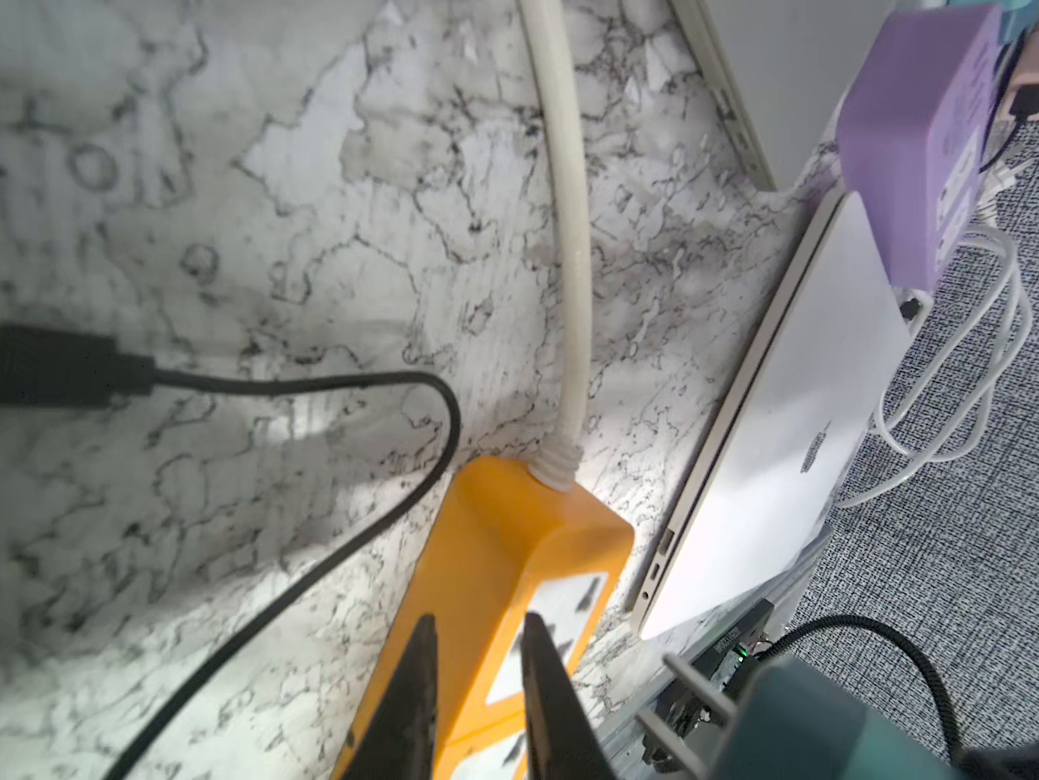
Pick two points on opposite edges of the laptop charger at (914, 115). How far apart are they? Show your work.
Actual size ~ 12.9 cm
Opposite edges: (886, 274), (934, 9)
Apparent size = sqrt((934 - 886)**2 + (274 - 9)**2) = 269 px
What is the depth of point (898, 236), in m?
0.228
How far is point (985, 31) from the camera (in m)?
0.161
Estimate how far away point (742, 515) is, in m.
0.255
